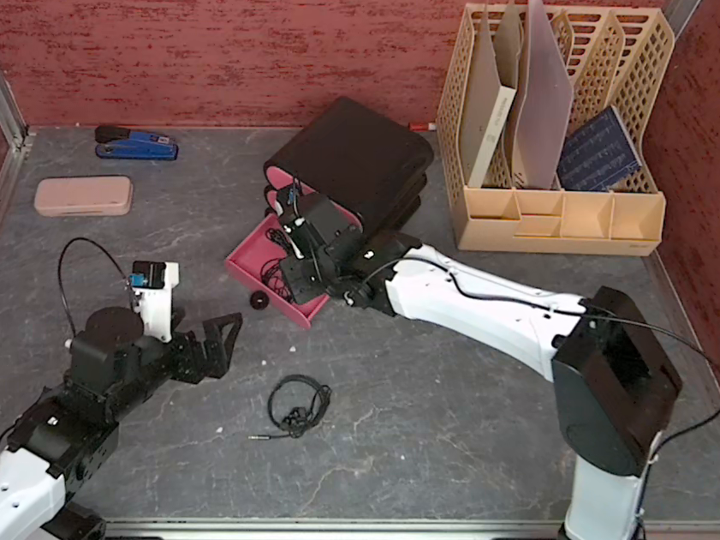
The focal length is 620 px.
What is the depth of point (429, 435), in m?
0.865
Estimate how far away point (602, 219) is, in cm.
104.9
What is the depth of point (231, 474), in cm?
83.0
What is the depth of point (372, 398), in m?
0.899
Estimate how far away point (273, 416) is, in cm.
87.9
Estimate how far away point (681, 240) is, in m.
1.066
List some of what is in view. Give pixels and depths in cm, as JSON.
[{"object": "black earphones", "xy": [294, 424], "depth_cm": 86.6}, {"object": "beige cardboard folder", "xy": [490, 99], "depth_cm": 88.7}, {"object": "translucent plastic folder", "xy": [544, 115], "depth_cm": 103.3}, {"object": "blue black stapler", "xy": [113, 141], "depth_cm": 117.5}, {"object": "pink pencil case", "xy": [56, 196], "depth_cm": 110.8}, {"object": "dark blue notebook", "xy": [600, 153], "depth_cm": 103.4}]
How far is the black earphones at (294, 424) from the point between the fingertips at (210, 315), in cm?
20.5
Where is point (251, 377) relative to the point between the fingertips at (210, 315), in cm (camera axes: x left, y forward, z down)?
-4.8, 10.4, 11.2
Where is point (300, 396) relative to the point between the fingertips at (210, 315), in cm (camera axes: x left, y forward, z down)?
-12.1, 9.1, 13.6
